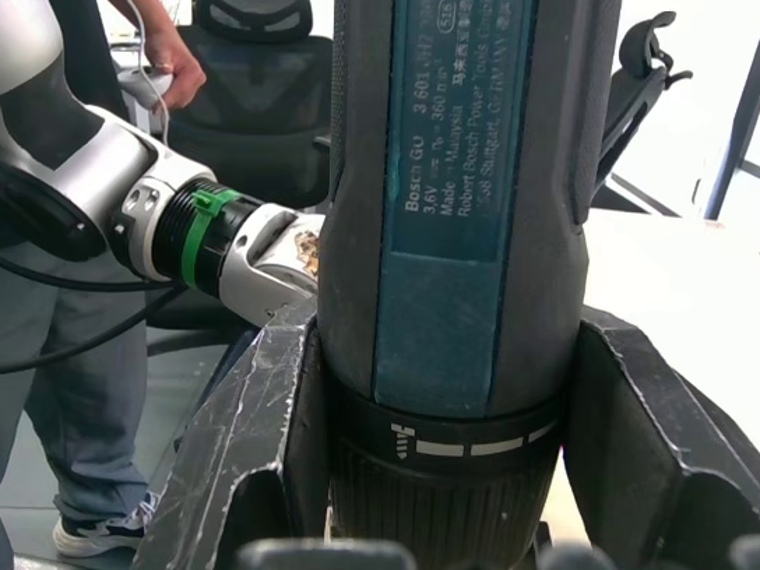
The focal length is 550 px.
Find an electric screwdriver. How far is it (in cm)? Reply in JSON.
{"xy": [477, 25], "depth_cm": 5.8}
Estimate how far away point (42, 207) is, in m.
0.258
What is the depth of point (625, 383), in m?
0.065
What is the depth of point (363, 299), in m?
0.067
